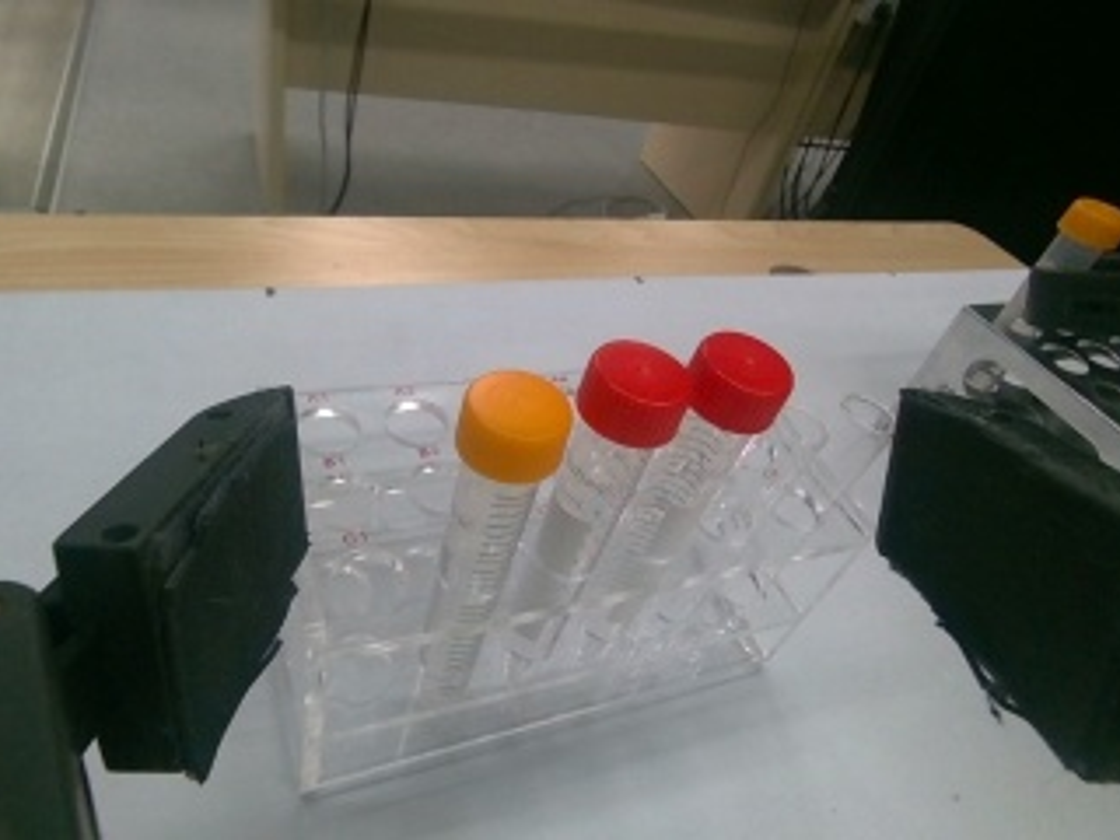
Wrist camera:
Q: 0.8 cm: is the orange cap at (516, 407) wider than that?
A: yes
